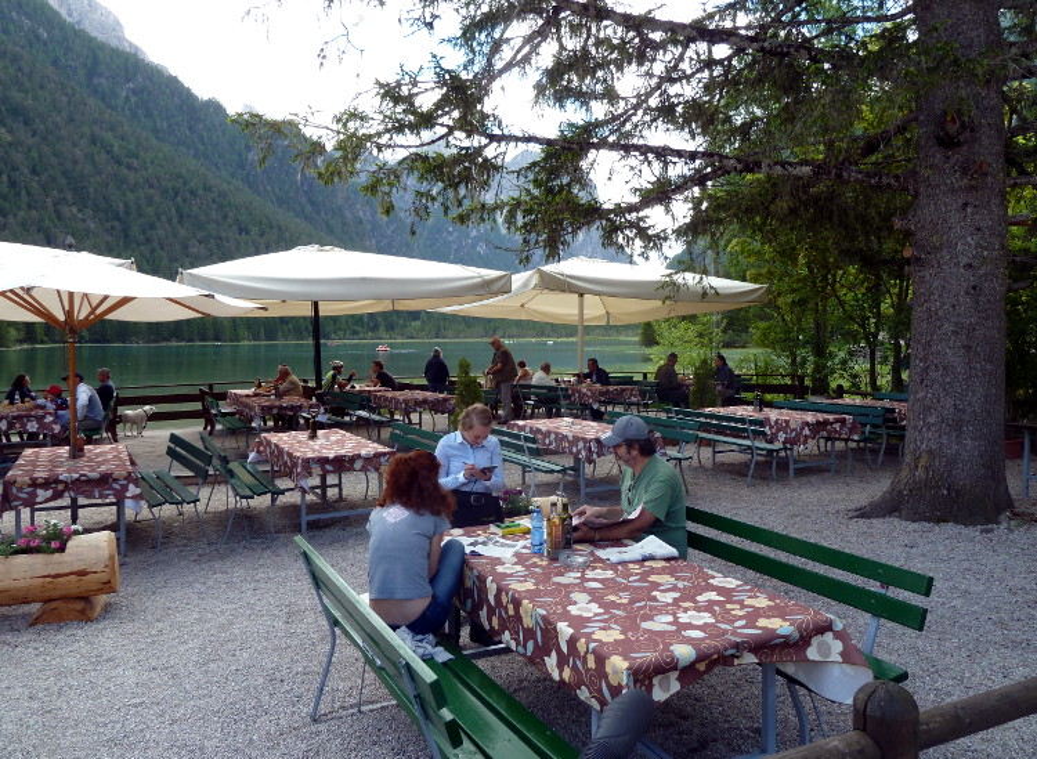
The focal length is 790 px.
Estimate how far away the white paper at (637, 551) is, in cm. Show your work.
Opposite edges: (596, 553), (674, 548)
True span ~ 33.7 cm
Apparent span = sqrt((674 - 596)**2 + (553 - 548)**2) = 78 px
Distance = focal length * true span / apparent span = 790 * 33.7 / 78 = 341.3 cm
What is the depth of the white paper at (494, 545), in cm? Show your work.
Opposite edges: (450, 538), (524, 545)
True span ~ 33.9 cm
Apparent span = sqrt((524 - 450)**2 + (545 - 538)**2) = 74 px
Distance = focal length * true span / apparent span = 790 * 33.9 / 74 = 361.9 cm
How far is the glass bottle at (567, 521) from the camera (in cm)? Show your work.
Opposite edges: (566, 500), (568, 548)
True span ~ 20.8 cm
Apparent span = sqrt((568 - 566)**2 + (548 - 500)**2) = 48 px
Distance = focal length * true span / apparent span = 790 * 20.8 / 48 = 342.3 cm
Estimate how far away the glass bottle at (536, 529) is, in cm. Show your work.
Opposite edges: (537, 505), (537, 553)
True span ~ 21.3 cm
Apparent span = 553 - 505 = 48 px
Distance = focal length * true span / apparent span = 790 * 21.3 / 48 = 350.6 cm
